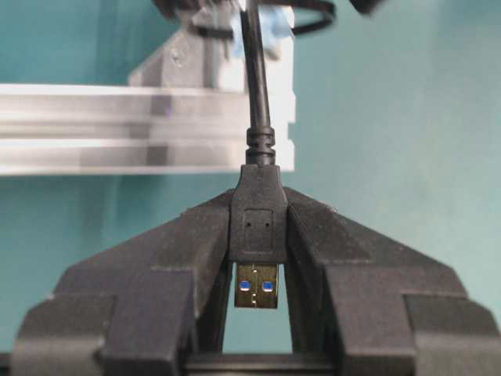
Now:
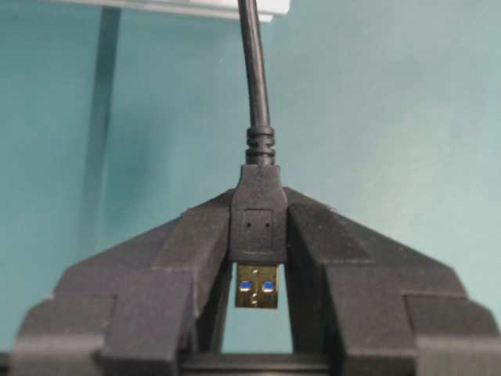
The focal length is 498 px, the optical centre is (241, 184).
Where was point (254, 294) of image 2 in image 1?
moved
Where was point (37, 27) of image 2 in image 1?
[65, 187]
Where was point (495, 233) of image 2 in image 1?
out of view
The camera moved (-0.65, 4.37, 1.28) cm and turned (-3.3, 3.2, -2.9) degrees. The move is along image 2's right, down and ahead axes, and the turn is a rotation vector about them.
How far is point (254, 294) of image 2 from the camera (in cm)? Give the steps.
Same point in image 1: it moved, so can't triangulate
Depth: about 12.0 cm
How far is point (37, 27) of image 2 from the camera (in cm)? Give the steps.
Same point in image 1: (65, 187)
Lens distortion: small
Corrected for the turn = (65, 187) rotated by (3.3, -3.2, 2.9) degrees = (34, 148)
Shift in y = 148 - 27 = 121 px
Pixels from centre = 148 - 184 = -36 px
Depth = (focal length * move down - pixels from centre * move ahead) / shift = (498 * 4.37 - (-36) * 1.28) / 121 = (2176.26 - (-46.08)) / 121 = 2222.34 / 121 = 18.4 cm
